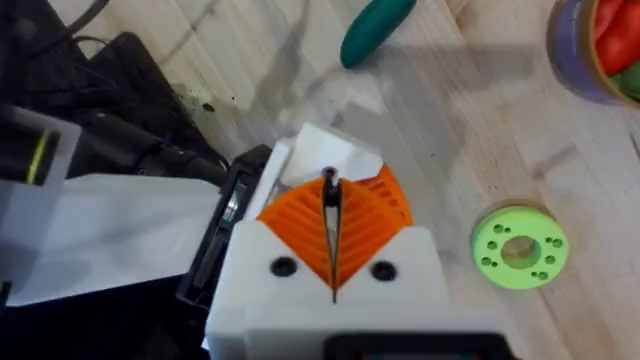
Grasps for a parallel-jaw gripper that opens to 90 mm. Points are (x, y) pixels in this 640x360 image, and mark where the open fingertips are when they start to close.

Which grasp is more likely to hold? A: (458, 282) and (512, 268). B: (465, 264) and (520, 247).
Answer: B

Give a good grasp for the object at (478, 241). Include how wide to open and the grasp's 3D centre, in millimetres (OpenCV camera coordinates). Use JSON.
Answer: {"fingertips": [[469, 269], [513, 245]], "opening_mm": 52, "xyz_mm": [179, 89, 393]}

